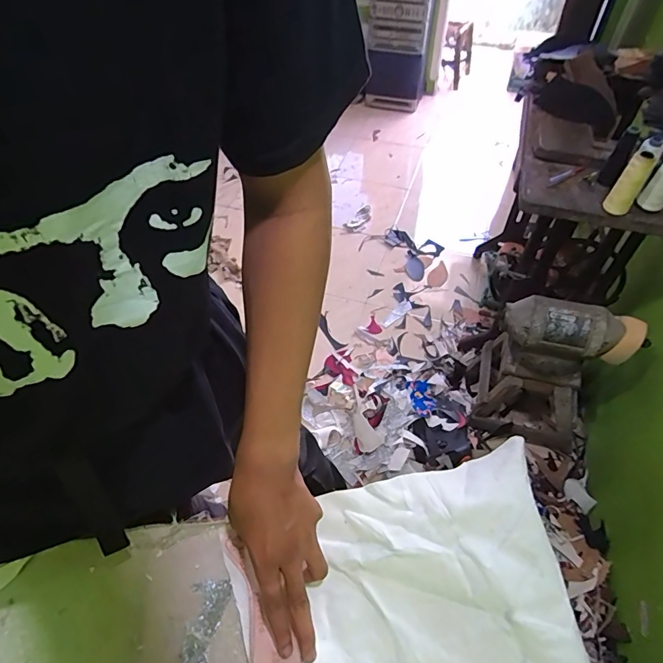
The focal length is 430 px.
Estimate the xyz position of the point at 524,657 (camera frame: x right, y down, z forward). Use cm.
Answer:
(18.0, 30.4, 38.8)

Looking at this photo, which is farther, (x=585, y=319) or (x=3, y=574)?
(x=585, y=319)

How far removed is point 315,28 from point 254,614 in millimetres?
500

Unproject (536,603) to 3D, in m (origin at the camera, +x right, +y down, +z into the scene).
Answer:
(0.202, 0.267, 0.410)

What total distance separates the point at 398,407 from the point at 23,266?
125.8 cm

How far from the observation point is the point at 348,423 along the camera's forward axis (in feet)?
4.604

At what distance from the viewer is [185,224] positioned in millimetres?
263

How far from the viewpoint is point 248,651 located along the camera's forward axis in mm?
406

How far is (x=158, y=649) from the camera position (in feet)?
1.367

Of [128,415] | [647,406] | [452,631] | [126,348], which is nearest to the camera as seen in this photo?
[126,348]

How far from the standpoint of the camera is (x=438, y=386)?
1.452 metres

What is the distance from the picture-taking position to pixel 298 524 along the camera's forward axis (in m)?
0.405

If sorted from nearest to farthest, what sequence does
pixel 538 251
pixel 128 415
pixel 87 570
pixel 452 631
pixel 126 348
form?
pixel 126 348 < pixel 128 415 < pixel 452 631 < pixel 87 570 < pixel 538 251

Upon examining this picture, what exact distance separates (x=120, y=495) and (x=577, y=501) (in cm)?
120.5

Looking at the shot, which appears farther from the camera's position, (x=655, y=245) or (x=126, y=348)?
(x=655, y=245)

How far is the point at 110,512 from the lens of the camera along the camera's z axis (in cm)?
38.6

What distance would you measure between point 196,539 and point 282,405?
0.214 metres

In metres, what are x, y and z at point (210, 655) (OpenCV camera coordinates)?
(-0.117, 0.314, 0.410)

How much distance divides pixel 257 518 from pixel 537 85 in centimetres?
115.4

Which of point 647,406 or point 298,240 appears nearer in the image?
point 298,240

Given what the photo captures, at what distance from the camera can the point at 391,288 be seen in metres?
1.783

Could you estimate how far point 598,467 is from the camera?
3.879 feet

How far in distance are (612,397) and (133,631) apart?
126.6cm
